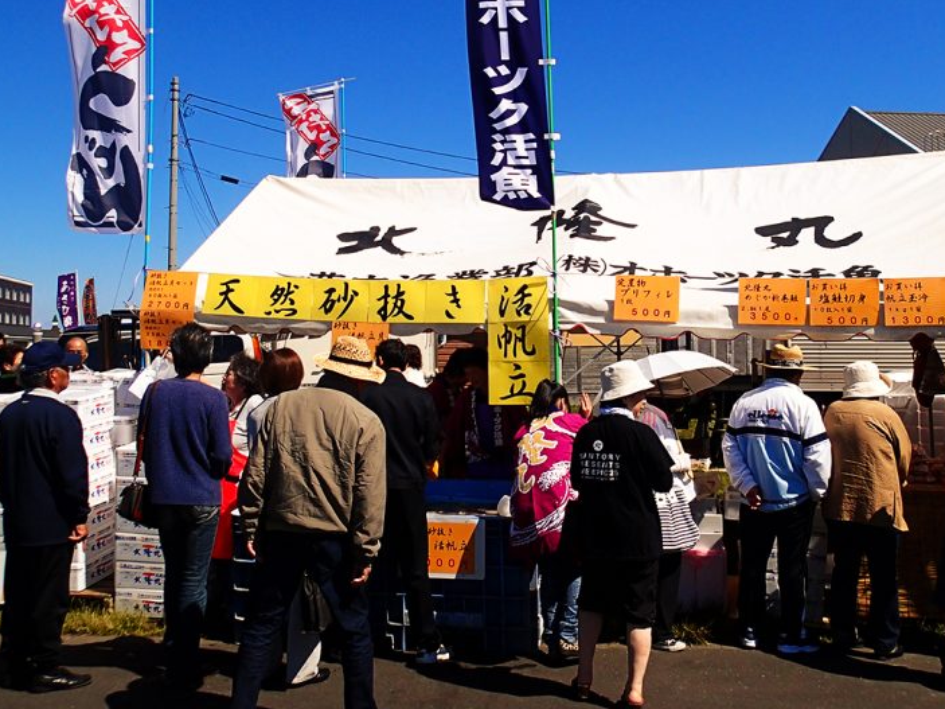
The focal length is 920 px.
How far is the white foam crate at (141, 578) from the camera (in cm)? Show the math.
Edge pixels: (114, 578), (163, 578)
Physical span ≈ 32.4 cm
Apparent span = 163 - 114 = 49 px
Distance = focal length × physical span / apparent span = 920 × 32.4 / 49 = 608.3 cm
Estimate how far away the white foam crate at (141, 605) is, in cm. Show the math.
Edge pixels: (113, 602), (163, 604)
Physical span ≈ 32.7 cm
Apparent span = √((163 - 113)² + (604 - 602)²) = 50 px
Distance = focal length × physical span / apparent span = 920 × 32.7 / 50 = 601.7 cm
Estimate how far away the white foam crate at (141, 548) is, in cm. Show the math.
Edge pixels: (114, 549), (161, 549)
Physical span ≈ 30.7 cm
Apparent span = 161 - 114 = 47 px
Distance = focal length × physical span / apparent span = 920 × 30.7 / 47 = 600.9 cm
